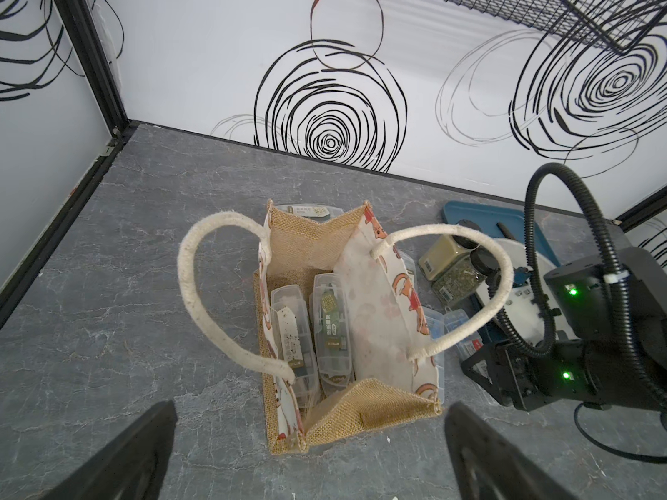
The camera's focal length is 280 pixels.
What's the depth of point (634, 384) in this frame (centimeters)? Reply in plain English. Answer: I'd say 25.3 cm.
Determine the distance from point (634, 384) to point (67, 186). I need it in centimeters. Reply in plain English. Answer: It comes to 76.0 cm.
Is point (67, 186) less than 73 cm away from where the picture was taken? Answer: Yes
Next: depth of point (398, 355) minus depth of point (149, 449). I need it in centimeters. Reply in plain English. Answer: It's 23.1 cm farther away.
